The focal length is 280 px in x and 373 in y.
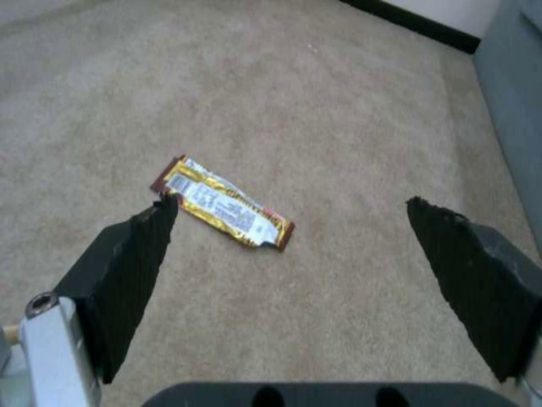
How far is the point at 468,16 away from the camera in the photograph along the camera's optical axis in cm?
104.5

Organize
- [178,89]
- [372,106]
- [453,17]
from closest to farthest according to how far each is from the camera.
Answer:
[178,89], [372,106], [453,17]

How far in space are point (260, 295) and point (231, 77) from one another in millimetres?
434

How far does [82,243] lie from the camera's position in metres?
0.337

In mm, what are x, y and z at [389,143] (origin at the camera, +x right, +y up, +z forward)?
(260, 101, 604)

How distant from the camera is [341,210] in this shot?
1.502 ft

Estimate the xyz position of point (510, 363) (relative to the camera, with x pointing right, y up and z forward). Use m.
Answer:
(0.067, -0.033, 0.077)

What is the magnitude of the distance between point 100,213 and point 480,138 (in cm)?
84.4

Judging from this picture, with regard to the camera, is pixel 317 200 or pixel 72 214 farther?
pixel 317 200

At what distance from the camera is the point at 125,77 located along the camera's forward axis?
1.833 feet

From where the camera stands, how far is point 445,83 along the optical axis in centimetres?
86.7

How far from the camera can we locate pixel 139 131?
47.3 cm

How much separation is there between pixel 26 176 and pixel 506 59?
110.7 cm

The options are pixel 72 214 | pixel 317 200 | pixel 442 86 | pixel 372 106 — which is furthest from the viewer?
pixel 442 86

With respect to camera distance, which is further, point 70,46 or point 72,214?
point 70,46

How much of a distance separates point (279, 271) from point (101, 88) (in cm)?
43.7

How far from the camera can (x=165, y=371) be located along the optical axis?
0.275 metres

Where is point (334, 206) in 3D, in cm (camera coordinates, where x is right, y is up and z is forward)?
(10.5, -0.2, 46.0)

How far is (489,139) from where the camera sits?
0.707 meters

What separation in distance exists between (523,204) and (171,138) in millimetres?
693

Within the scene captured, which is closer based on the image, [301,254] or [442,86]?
[301,254]

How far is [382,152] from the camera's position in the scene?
0.578 m

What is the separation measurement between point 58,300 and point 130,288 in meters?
0.020
